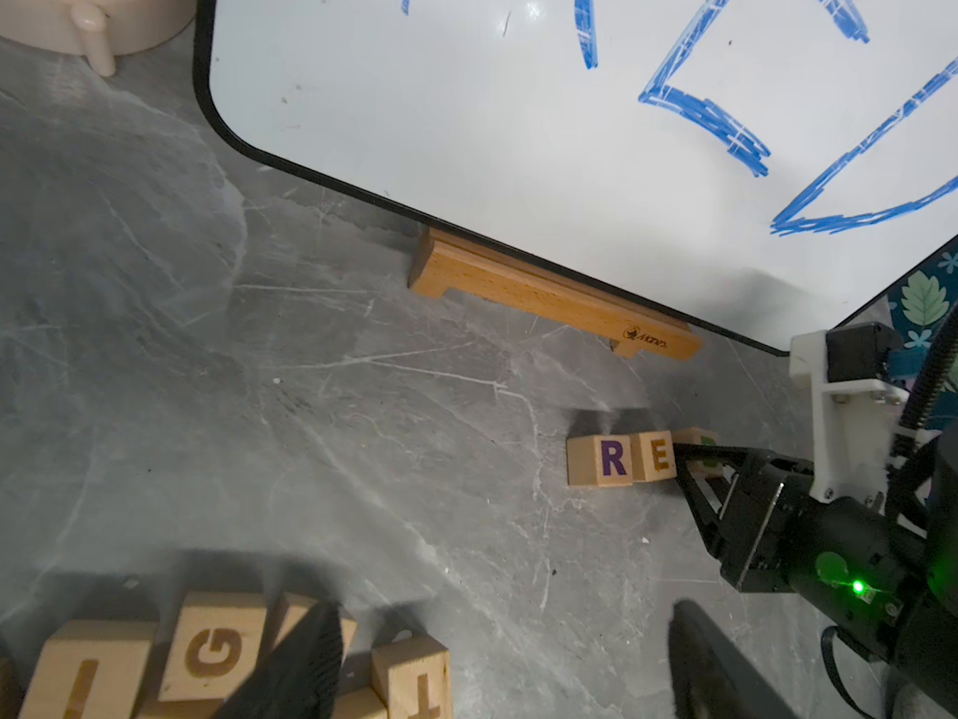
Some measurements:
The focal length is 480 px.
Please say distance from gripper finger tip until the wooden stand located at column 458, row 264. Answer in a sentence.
Measured from the fingertips, the wooden stand located at column 458, row 264 is 6.6 inches away.

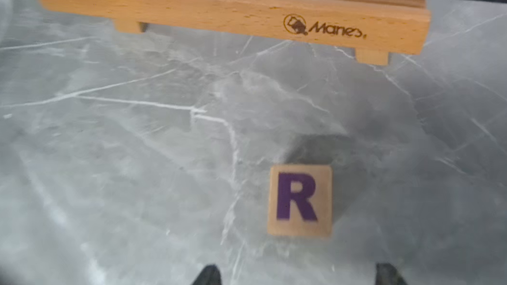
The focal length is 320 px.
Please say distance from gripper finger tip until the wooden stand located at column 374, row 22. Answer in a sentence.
Measured from the fingertips, the wooden stand located at column 374, row 22 is 3.8 inches away.

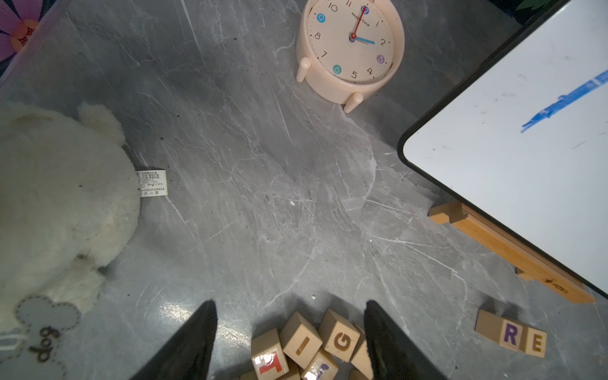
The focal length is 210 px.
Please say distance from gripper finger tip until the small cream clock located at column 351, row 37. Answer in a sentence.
Measured from the fingertips, the small cream clock located at column 351, row 37 is 10.5 inches away.

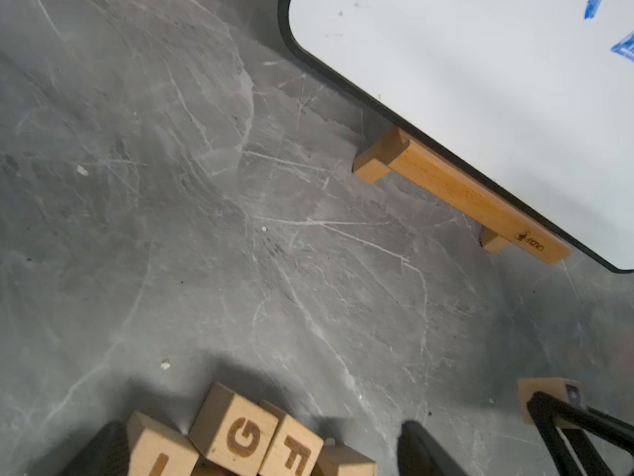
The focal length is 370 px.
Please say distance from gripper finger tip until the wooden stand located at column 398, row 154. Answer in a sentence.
Measured from the fingertips, the wooden stand located at column 398, row 154 is 7.1 inches away.

